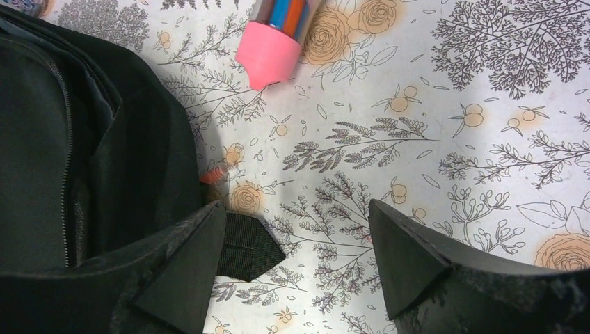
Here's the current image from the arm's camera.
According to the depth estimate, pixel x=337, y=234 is 223 mm from the camera.
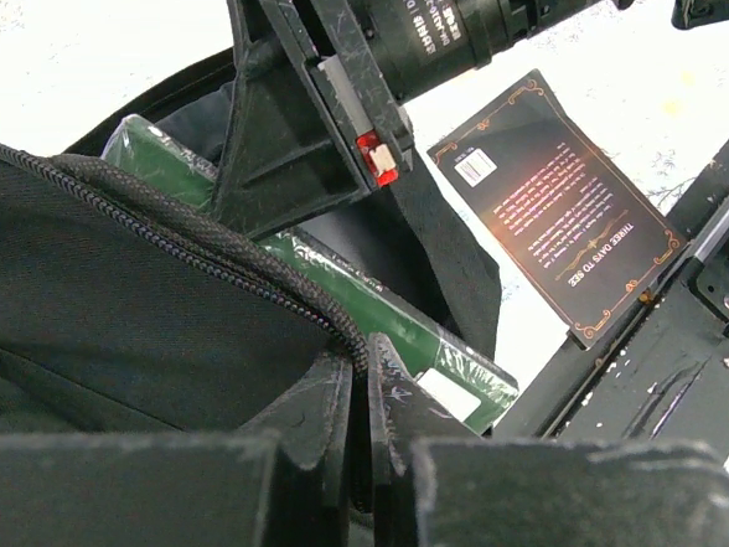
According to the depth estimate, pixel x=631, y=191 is 473 mm from the camera.
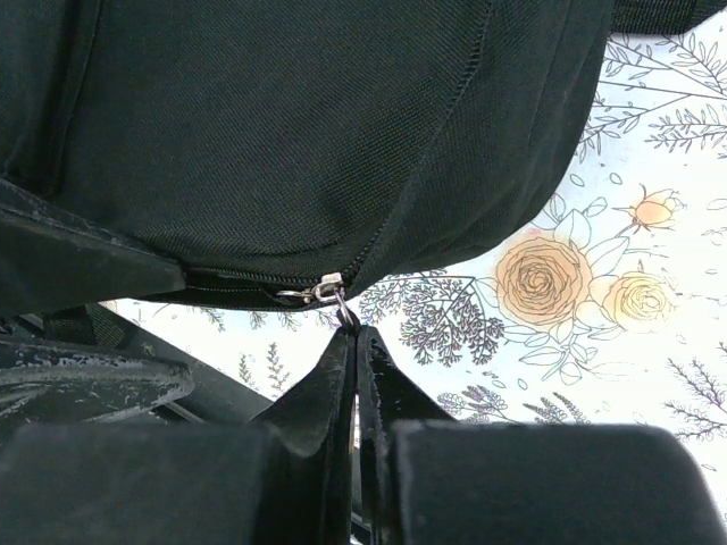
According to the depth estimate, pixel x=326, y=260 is 142 mm from the camera.
